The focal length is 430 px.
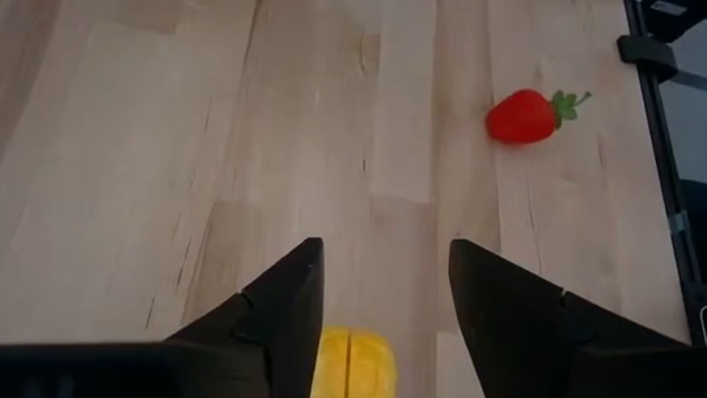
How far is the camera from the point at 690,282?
316 mm

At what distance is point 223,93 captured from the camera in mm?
266

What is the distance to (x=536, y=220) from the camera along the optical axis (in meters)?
0.300

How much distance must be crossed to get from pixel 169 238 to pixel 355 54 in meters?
0.178

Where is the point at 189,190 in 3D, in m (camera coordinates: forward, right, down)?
(0.242, -0.094, -0.005)

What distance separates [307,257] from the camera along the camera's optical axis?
9.3cm

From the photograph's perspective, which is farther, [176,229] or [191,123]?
[191,123]

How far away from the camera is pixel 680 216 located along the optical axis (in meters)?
0.337

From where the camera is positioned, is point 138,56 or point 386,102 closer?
point 138,56

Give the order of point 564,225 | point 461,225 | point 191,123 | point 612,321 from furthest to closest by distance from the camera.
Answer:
point 564,225
point 461,225
point 191,123
point 612,321

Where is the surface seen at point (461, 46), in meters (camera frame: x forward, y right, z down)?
(0.334, 0.086, -0.121)

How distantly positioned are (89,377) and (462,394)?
249 mm

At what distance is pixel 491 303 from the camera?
8.2 cm

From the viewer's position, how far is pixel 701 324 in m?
0.296

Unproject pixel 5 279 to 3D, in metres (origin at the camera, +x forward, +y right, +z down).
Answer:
(0.204, -0.170, 0.039)

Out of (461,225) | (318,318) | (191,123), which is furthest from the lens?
(461,225)

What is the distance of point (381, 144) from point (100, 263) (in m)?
0.179

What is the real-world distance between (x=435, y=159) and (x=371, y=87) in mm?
68

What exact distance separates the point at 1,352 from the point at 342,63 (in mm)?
285

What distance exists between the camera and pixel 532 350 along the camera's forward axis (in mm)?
69

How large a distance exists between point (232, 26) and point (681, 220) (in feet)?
1.220

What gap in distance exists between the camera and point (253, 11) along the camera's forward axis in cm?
29.2
